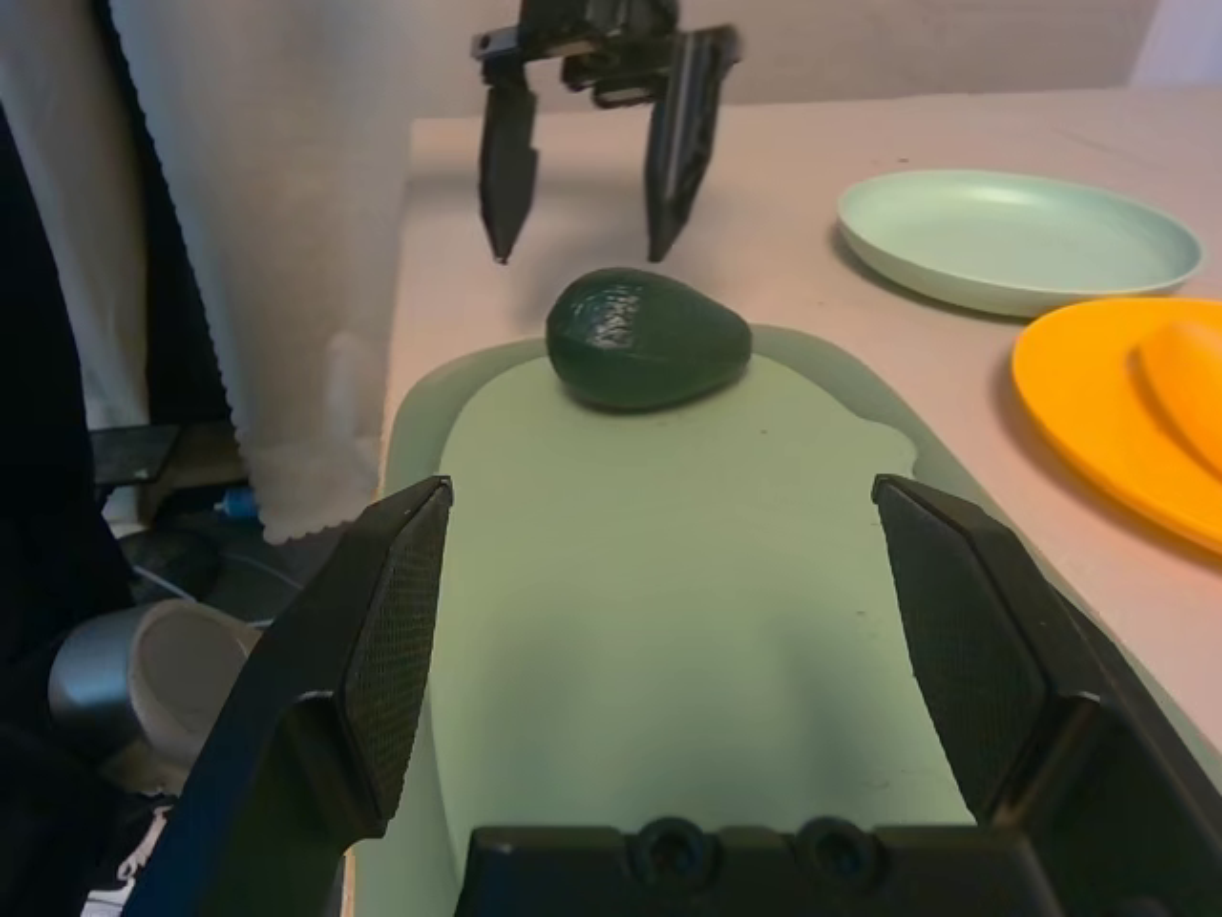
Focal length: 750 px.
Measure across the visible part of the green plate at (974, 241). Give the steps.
True span ≈ 17.8 cm
Edge pixels: (842, 228), (1199, 263)
Span in the image = √((1199 - 842)² + (263 - 228)²) = 359 px
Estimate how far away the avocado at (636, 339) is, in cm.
32.0
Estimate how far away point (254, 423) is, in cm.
107.7
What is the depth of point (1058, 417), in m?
0.293
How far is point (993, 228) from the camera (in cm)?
45.0
